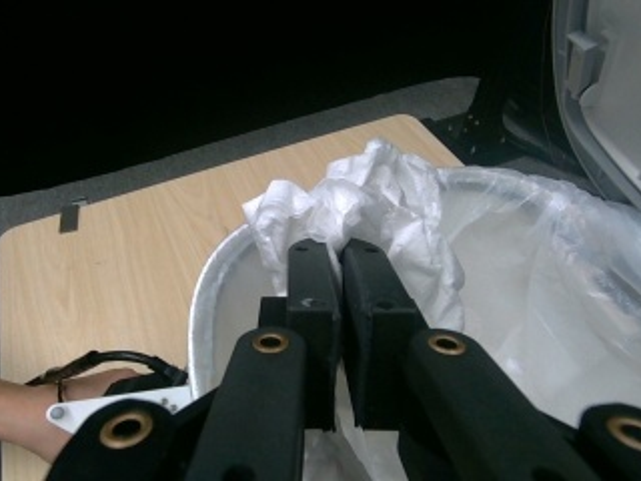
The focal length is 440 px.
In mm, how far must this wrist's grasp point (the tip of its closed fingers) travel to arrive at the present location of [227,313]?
104

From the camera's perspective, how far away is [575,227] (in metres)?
0.223

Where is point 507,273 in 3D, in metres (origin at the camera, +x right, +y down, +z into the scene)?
(0.109, 0.019, 0.264)

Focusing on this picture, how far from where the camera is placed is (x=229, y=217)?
0.535 meters

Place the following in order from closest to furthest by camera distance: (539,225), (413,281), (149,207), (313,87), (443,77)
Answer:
(413,281), (539,225), (149,207), (313,87), (443,77)

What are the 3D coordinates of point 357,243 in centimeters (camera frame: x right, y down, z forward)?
(0.9, 0.1, 11.1)

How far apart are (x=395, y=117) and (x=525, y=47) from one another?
41.03 inches

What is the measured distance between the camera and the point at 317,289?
85mm

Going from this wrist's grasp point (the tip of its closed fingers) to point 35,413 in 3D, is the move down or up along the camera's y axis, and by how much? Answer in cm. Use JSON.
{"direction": "down", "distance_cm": 11.8}

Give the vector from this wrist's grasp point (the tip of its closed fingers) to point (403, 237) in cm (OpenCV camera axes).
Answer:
(2.3, -0.9, 1.3)

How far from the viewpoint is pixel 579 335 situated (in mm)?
226

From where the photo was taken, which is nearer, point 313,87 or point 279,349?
point 279,349

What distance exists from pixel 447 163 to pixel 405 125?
96 mm

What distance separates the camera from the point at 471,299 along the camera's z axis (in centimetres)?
27.6

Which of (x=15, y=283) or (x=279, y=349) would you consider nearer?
(x=279, y=349)

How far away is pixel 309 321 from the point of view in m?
0.079

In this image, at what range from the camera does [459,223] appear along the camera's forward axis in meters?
0.252

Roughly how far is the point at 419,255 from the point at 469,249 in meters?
0.148

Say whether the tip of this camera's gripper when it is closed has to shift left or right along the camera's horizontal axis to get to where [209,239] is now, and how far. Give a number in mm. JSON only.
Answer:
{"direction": "left", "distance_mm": 133}

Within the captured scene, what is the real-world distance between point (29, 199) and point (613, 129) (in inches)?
64.36

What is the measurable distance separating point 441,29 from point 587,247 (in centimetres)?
152.8

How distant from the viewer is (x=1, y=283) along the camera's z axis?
0.456 meters

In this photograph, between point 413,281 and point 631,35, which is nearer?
point 413,281

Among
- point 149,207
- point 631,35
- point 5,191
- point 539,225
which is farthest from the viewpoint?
point 5,191

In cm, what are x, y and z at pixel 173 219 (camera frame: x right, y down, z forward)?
(-18.3, -2.6, 52.7)

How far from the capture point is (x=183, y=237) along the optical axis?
51.0 cm

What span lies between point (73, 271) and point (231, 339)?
1.181 feet
